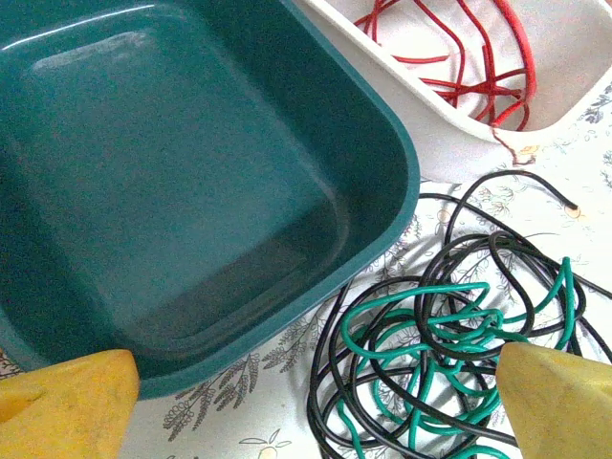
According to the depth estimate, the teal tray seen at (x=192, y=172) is 20.6 cm from the camera.
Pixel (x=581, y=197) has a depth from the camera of 24.9 cm.
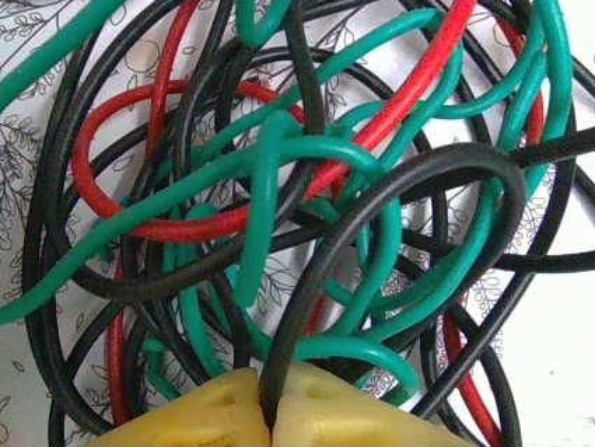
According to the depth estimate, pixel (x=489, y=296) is 12.0 cm from the camera.
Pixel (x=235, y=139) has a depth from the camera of 11.1 cm.
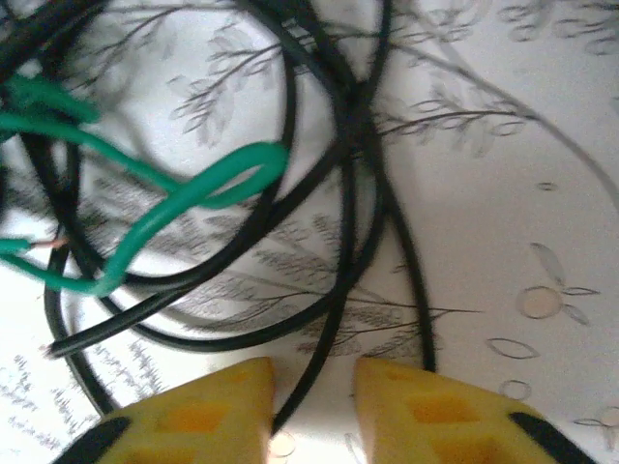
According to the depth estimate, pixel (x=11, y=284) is 9.5 cm from the camera.
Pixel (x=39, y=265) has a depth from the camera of 9.0 cm.
